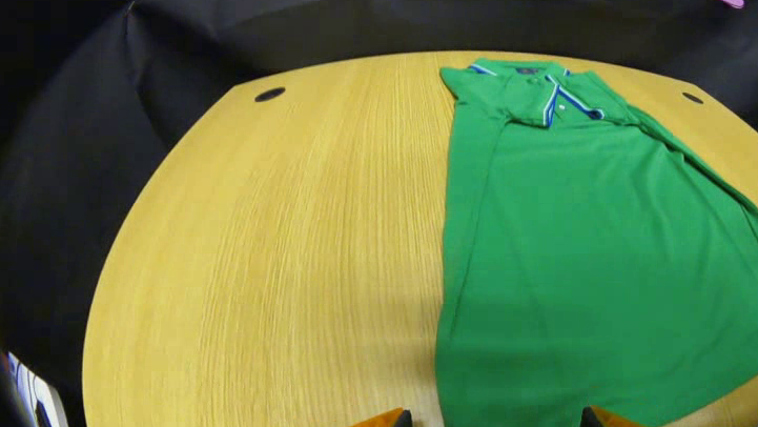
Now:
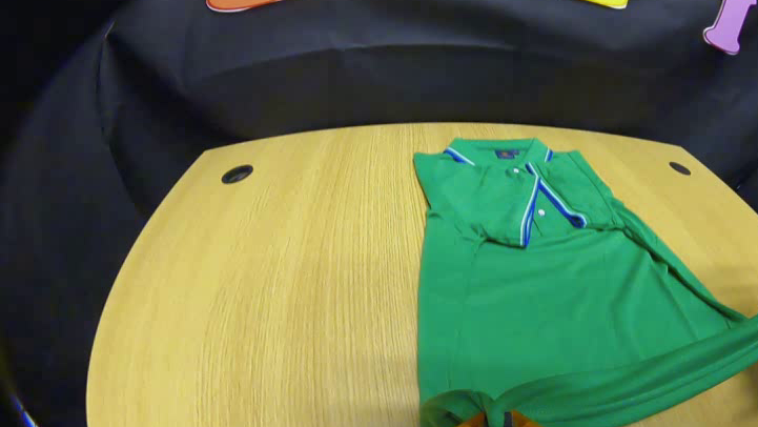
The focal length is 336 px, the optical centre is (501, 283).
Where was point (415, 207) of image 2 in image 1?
[443, 105]
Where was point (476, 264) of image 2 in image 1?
[503, 135]
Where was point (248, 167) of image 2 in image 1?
[280, 89]
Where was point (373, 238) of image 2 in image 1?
[405, 122]
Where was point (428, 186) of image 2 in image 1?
[455, 87]
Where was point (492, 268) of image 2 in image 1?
[518, 139]
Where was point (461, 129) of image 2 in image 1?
[482, 54]
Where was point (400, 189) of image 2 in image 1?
[428, 94]
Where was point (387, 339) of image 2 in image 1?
[418, 188]
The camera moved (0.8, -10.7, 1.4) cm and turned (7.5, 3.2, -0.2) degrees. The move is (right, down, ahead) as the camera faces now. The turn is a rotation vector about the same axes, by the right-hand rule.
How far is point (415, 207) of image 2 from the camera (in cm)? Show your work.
Match in image 1: (443, 105)
Lens distortion: too large to triangulate
Depth ≈ 37.7 cm
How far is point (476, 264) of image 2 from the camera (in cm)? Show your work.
Match in image 1: (503, 135)
Lens distortion: too large to triangulate
Depth ≈ 32.4 cm
